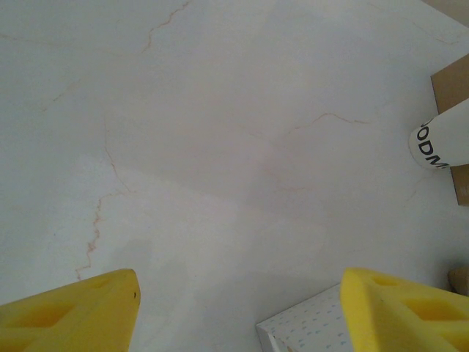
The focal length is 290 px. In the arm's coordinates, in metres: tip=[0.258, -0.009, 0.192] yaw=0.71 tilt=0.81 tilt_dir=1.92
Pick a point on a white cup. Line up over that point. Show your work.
White cup: pixel (438, 144)
Spot straight below the gripper: (170, 271)
Gap right in the picture: about 0.310 m
Gap up in the picture: about 0.143 m
Picture right, in the arm's axes = (cos(yaw), sin(yaw)) = (cos(0.71), sin(0.71)) = (0.758, 0.652)
Picture up, in the arm's axes = (-sin(yaw), cos(yaw)) = (-0.652, 0.758)
Move = gap right * picture right + gap up * picture up = 0.310 * (0.758, 0.652) + 0.143 * (-0.652, 0.758) = (0.142, 0.311) m
Target = tip + move = (0.258, -0.009) + (0.142, 0.311) = (0.400, 0.302) m
Length of the move = sqrt(0.142^2 + 0.311^2) = 0.342 m
Lined up to begin with (within 0.02 m)? 0.342 >= 0.02, so no
